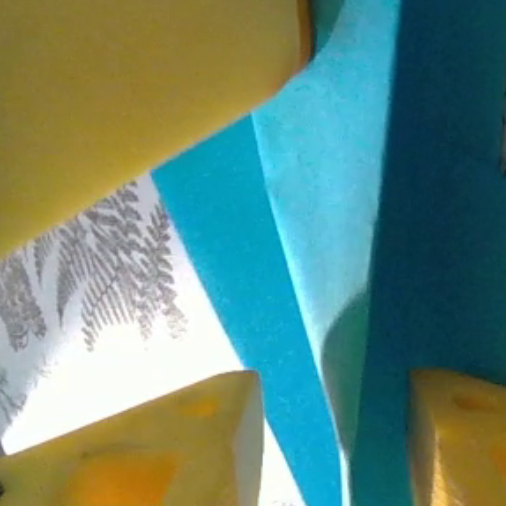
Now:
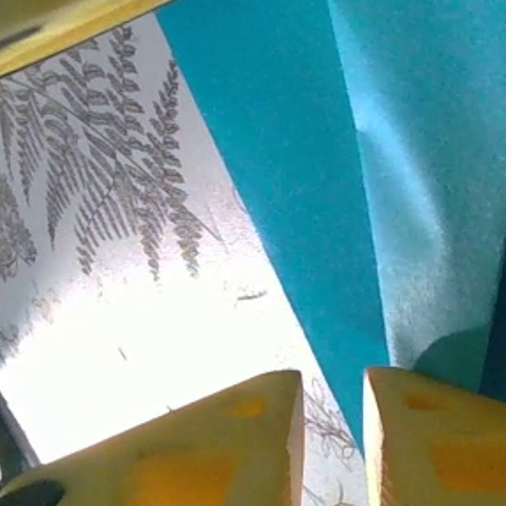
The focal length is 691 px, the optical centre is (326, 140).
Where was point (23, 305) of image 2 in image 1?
[32, 376]
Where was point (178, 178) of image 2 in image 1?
[170, 280]
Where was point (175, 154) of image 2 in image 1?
[167, 259]
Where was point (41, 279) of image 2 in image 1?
[49, 353]
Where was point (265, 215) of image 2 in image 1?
[236, 323]
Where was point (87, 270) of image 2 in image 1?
[91, 349]
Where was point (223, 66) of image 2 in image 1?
[203, 197]
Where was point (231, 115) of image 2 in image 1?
[210, 238]
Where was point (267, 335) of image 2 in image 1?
hidden
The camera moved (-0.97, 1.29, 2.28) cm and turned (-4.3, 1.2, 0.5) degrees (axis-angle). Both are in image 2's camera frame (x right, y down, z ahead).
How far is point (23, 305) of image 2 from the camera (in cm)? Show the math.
Match in image 1: (32, 376)
Lens distortion: small
With the camera's turn undone = (32, 376) rotated by (4.3, -1.2, -0.5) degrees = (23, 324)
Disparity in y = 324 − 305 = 19 px
Pixels from centre = 324 − 140 = 184 px
Depth = (focal length × move down − pixels from centre × move ahead) / disparity = (691 × 1.29 − 184 × 2.28) / 19 = (891.39 − 419.52) / 19 = 471.87 / 19 = 24.8 cm
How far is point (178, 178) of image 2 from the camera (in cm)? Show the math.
Match in image 1: (170, 280)
Lens distortion: small
With the camera's turn undone = (170, 280) rotated by (4.3, -1.2, -0.5) degrees = (158, 229)
Disparity in y = 229 − 178 = 51 px
Pixels from centre = 229 − 140 = 89 px
Depth = (focal length × move down − pixels from centre × move ahead) / disparity = (691 × 1.29 − 89 × 2.28) / 51 = (891.39 − 202.92) / 51 = 688.47 / 51 = 13.5 cm
